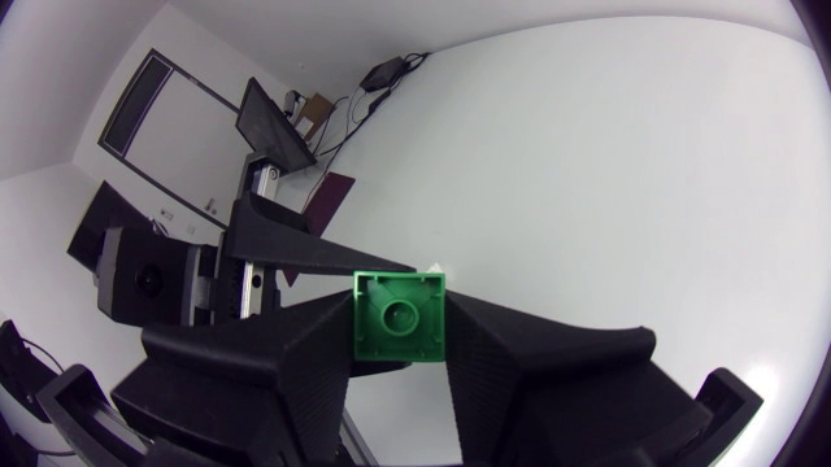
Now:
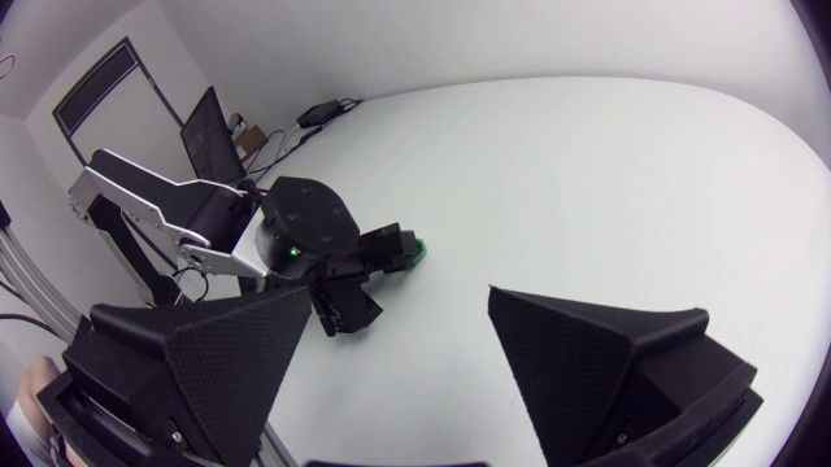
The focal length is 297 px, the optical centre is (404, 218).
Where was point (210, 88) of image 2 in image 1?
[252, 79]
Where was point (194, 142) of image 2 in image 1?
[251, 131]
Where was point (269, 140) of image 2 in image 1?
[336, 107]
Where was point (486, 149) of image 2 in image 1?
[613, 128]
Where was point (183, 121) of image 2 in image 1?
[239, 107]
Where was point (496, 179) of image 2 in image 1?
[637, 180]
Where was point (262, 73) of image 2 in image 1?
[309, 43]
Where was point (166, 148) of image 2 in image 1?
[224, 138]
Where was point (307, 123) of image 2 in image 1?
[372, 87]
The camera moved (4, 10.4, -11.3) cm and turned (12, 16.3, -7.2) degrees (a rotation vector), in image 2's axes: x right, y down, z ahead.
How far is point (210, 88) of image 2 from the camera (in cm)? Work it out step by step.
Match in image 1: (252, 79)
Lens distortion: too large to triangulate
Depth ≈ 82.4 cm
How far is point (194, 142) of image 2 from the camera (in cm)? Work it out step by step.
Match in image 1: (251, 131)
Lens distortion: too large to triangulate
Depth ≈ 113.5 cm
